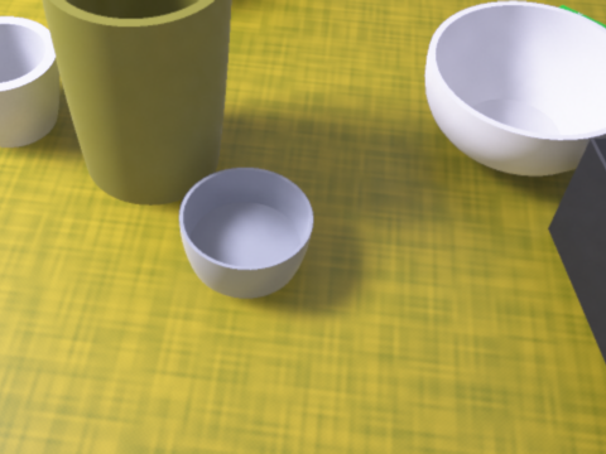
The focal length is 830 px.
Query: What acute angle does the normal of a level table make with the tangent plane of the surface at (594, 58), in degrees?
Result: 11°
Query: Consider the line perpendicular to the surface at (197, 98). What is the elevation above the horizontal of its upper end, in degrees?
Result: 3°
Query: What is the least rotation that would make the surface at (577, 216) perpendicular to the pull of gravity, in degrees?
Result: 90°
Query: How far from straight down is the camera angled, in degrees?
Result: 40°
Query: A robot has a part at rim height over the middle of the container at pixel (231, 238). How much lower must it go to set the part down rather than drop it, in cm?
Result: 1.8 centimetres
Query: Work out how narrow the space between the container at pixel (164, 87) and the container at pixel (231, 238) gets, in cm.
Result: 1.2 centimetres
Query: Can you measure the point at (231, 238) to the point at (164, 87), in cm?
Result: 7.3 centimetres
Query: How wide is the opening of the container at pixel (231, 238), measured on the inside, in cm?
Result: 5.1 centimetres
